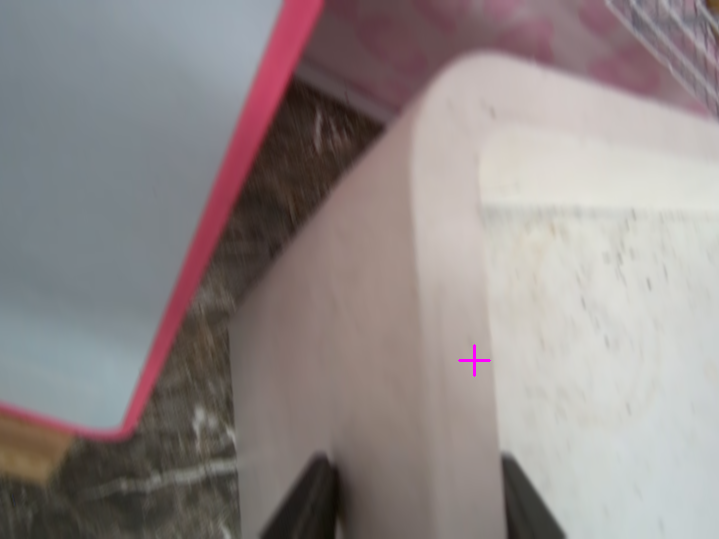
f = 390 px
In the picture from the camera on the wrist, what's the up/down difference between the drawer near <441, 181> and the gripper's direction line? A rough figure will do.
About 0.07 m up.
